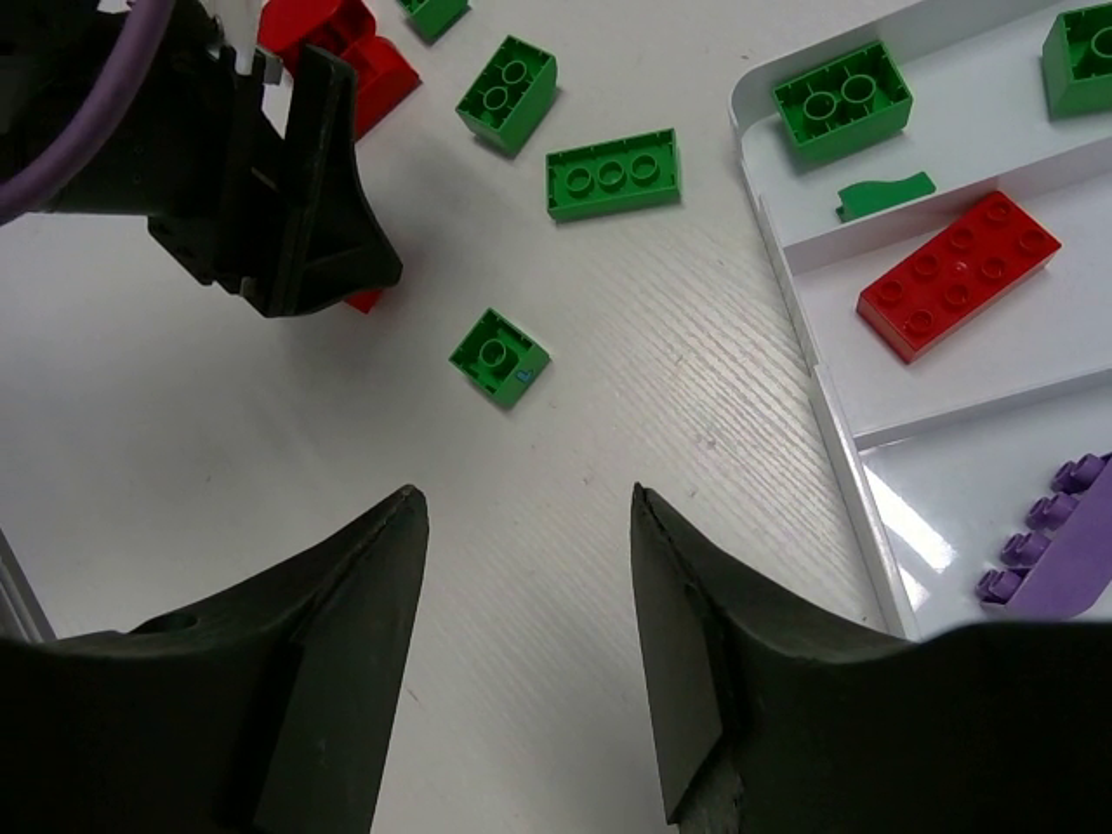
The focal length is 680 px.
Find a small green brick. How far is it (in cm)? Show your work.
Position in the image: (496, 357)
Endpoints: (468, 333), (531, 385)
Span in pixels = sqrt((531 - 468)^2 + (385 - 333)^2) = 82 px
Actual span: about 3.8 cm
Distance from the camera = focal length * actual span / span in pixels = 680 * 3.8 / 82 = 31.5 cm
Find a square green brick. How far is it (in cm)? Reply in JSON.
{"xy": [1079, 42], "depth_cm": 26.9}
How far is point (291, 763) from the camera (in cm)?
7.4
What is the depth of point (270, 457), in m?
0.368
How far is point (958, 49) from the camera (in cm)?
29.1
